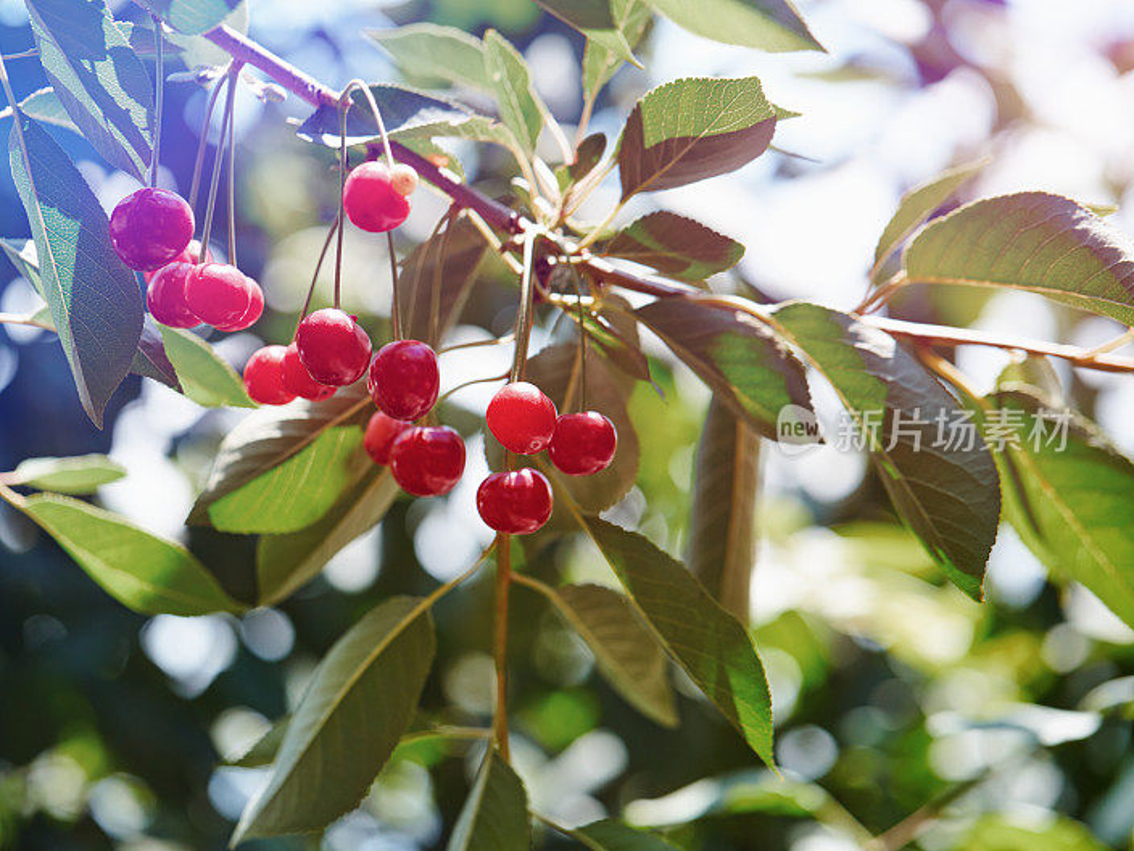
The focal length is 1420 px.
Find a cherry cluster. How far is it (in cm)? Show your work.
Location: (181, 265)
Opposite edges: (120, 200), (242, 329)
Span in the image = √((242 − 120)² + (329 − 200)²) = 178 px
Actual span ≈ 3.8 cm
Depth = focal length × actual span ÷ span in the image = 1420 × 3.8 ÷ 178 = 30.3 cm
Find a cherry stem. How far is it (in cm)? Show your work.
Location: (219, 158)
Opposite edges: (202, 260), (235, 63)
Span in the image = √((235 − 202)² + (260 − 63)²) = 200 px
Actual span ≈ 4.5 cm
Depth = focal length × actual span ÷ span in the image = 1420 × 4.5 ÷ 200 = 31.9 cm
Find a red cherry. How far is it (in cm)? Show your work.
Location: (150, 228)
Opposite edges: (115, 252), (189, 203)
Span in the image = √((189 − 115)² + (252 − 203)²) = 89 px
Actual span ≈ 1.8 cm
Depth = focal length × actual span ÷ span in the image = 1420 × 1.8 ÷ 89 = 28.7 cm
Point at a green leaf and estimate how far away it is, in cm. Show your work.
Location: (78, 269)
Opposite edges: (29, 121), (100, 424)
Span in the image = √((100 − 29)² + (424 − 121)²) = 311 px
Actual span ≈ 6.0 cm
Depth = focal length × actual span ÷ span in the image = 1420 × 6.0 ÷ 311 = 27.4 cm
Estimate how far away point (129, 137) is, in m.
0.274
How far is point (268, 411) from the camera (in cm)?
36.1
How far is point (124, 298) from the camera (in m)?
0.275
